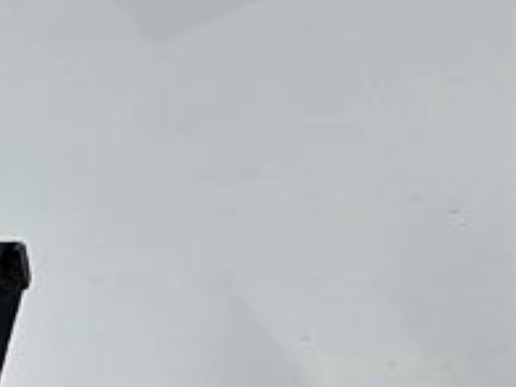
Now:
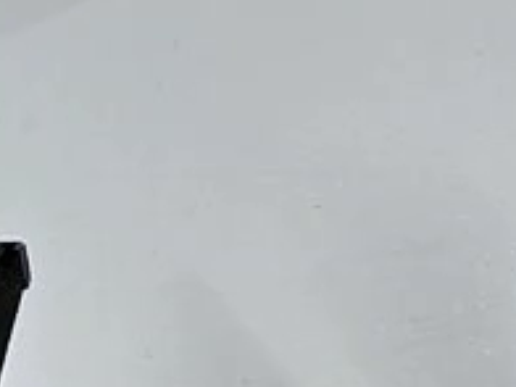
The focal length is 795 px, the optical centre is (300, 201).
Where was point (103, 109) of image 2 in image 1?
[244, 112]
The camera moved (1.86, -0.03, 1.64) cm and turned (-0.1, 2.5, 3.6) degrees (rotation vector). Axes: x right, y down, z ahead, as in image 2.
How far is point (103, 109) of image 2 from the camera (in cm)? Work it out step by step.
In image 1: (244, 112)
Lens distortion: small
Corrected for the turn = (244, 112) rotated by (0.1, -2.5, -3.6) degrees = (203, 115)
Parallax in x = 203 - 103 = 100 px
Pixels from centre = 203 - 300 = -97 px
Depth = (focal length * move right - pixels from centre * move ahead) / parallax = (795 * 1.86 - (-97) * 1.64) / 100 = (1478.7 - (-159.08)) / 100 = 1637.78 / 100 = 16.4 cm
